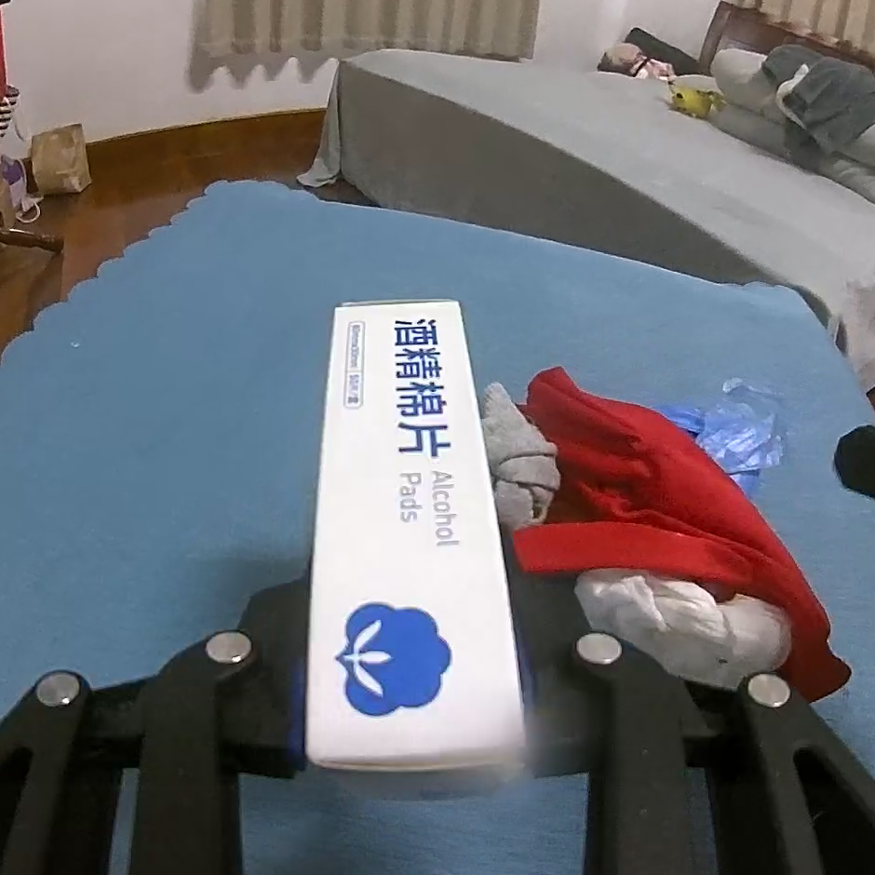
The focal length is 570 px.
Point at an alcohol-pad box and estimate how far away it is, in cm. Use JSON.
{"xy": [411, 656], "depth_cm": 7.5}
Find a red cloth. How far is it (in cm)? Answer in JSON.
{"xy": [644, 501], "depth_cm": 20.1}
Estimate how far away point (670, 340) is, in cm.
36.7
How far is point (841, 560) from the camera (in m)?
0.229
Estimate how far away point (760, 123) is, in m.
1.481
